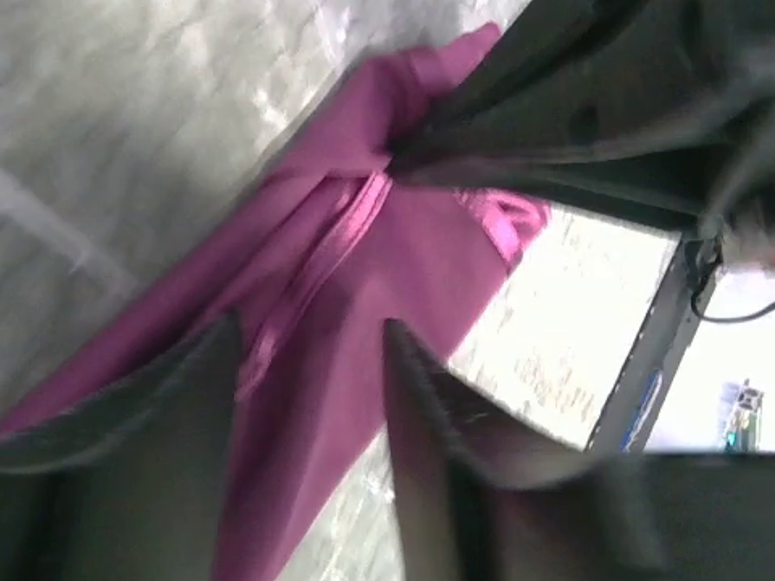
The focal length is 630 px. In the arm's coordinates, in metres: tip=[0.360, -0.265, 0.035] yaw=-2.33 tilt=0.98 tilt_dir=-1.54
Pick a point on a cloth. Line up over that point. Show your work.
Cloth: pixel (338, 250)
Spot straight below the gripper: (264, 314)
Offset right in the picture: about 0.024 m
Offset up in the picture: about 0.013 m
Picture right, in the arm's axes = (cos(yaw), sin(yaw)) = (cos(-2.33), sin(-2.33)) = (-0.688, -0.725)
Picture up, in the arm's axes = (-sin(yaw), cos(yaw)) = (0.725, -0.688)
Move = offset right * picture right + offset up * picture up = 0.024 * (-0.688, -0.725) + 0.013 * (0.725, -0.688) = (-0.007, -0.026) m
Goal = tip + move = (0.360, -0.265) + (-0.007, -0.026) = (0.353, -0.291) m
Length of the move = sqrt((-0.007)^2 + (-0.026)^2) = 0.027 m
Already lined up (within 0.02 m)? 0.027 >= 0.02, so no
